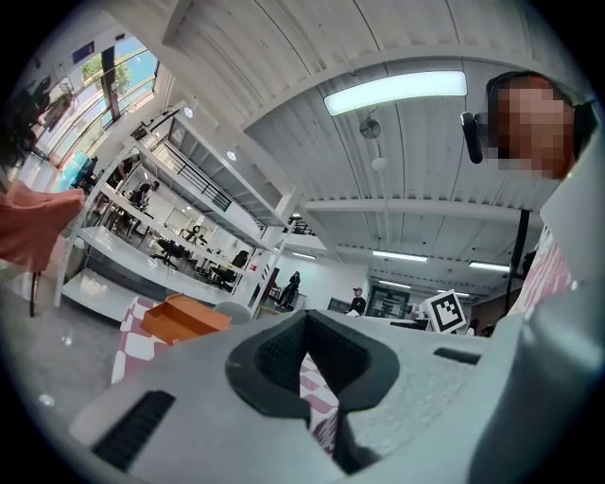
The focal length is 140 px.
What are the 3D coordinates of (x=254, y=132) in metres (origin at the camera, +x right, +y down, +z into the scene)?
(-0.798, -1.769, 1.958)

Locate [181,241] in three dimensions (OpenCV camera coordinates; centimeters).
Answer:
(-107.4, 1.0, 104.4)

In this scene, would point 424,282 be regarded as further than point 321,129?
Yes

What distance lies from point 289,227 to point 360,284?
12.262 ft

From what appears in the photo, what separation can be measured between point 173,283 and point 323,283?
4712 mm

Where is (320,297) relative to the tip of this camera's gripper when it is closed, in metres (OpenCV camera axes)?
(0.626, 2.015, 4.849)

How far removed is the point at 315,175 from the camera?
2434mm

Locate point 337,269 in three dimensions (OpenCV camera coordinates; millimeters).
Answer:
(1289, 1105, 5202)

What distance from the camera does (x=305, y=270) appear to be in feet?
18.496

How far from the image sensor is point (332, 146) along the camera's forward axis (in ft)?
5.844

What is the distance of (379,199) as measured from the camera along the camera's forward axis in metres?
2.245

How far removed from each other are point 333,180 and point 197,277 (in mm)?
4067

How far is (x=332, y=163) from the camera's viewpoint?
80.71 inches

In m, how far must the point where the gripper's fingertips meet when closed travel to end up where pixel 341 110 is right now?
1.581

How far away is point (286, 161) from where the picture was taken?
7.716ft

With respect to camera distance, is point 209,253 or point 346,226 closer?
point 209,253

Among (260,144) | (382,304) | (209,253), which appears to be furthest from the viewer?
(382,304)

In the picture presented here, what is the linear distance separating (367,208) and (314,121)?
1.603m

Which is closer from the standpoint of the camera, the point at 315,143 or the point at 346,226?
the point at 315,143

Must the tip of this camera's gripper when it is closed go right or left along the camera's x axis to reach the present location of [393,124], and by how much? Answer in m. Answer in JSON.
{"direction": "right", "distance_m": 1.004}

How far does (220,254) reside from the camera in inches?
183.25

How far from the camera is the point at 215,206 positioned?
1.257 metres

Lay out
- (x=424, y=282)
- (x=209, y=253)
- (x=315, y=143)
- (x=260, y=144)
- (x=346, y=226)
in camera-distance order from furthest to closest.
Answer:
(x=424, y=282) > (x=346, y=226) > (x=260, y=144) > (x=315, y=143) > (x=209, y=253)

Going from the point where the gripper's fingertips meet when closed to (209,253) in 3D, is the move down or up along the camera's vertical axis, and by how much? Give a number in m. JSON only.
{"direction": "down", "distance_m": 0.079}

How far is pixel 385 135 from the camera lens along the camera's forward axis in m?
1.347

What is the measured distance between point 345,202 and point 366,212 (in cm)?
49.4

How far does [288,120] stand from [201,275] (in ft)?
13.966
